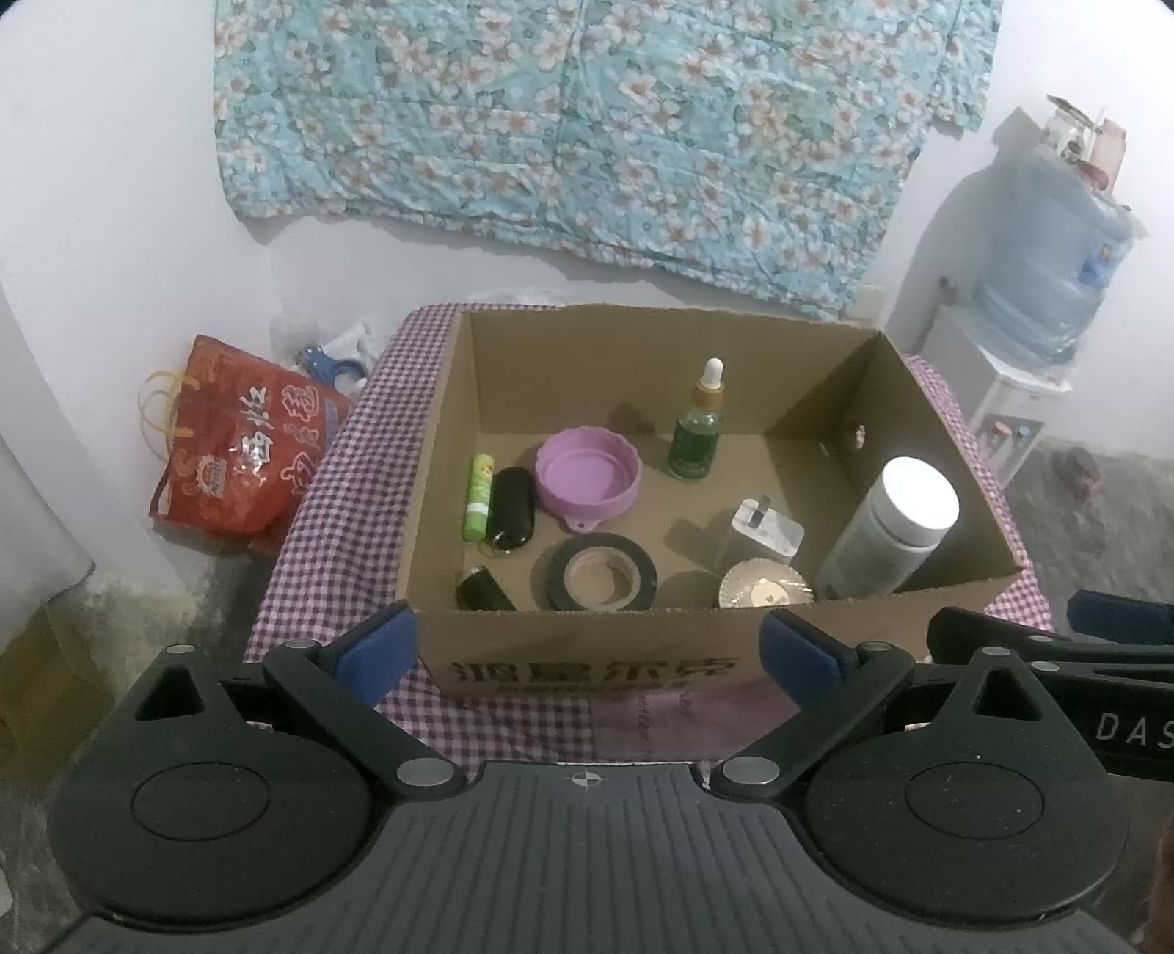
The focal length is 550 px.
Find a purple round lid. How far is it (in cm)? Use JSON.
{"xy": [588, 472], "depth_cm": 38.3}
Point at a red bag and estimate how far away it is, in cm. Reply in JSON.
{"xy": [234, 446], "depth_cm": 64.4}
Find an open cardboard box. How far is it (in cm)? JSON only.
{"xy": [572, 664], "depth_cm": 24.7}
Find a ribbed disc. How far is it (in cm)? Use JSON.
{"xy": [764, 588], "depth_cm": 28.8}
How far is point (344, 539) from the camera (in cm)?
34.5
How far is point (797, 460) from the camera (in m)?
0.419
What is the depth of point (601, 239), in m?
0.905
